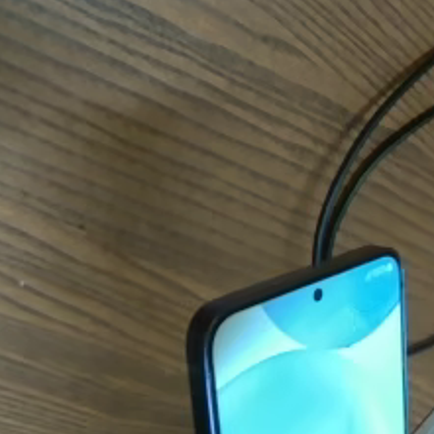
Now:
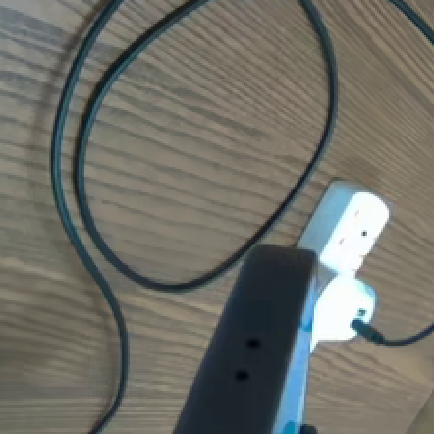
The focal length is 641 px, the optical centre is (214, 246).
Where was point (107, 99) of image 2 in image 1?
[371, 175]
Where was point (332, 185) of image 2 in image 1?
out of view
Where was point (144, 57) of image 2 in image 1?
[412, 140]
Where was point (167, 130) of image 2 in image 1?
[414, 207]
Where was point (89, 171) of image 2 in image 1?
[339, 238]
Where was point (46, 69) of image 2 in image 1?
[325, 144]
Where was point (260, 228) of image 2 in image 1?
out of view
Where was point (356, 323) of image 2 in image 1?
out of view
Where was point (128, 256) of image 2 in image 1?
hidden
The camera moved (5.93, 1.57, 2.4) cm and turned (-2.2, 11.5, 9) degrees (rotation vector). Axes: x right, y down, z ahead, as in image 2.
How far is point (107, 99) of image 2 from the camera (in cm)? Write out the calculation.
Same point in image 1: (371, 175)
Lens distortion: small
Corrected for the turn = (371, 175) rotated by (2.2, -11.5, -9) degrees = (226, 139)
Parallax in x = 226 − 107 = 119 px
Pixels from centre = 226 − 214 = 12 px
Depth = (focal length × move right − pixels from centre × move ahead) ÷ parallax = (641 × 5.93 − 12 × 2.4) ÷ 119 = (3801.13 − 28.8) ÷ 119 = 3772.33 ÷ 119 = 31.7 cm
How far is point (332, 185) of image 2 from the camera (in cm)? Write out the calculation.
Same point in image 1: out of view, so can't triangulate
Estimated depth ≈ 46.5 cm
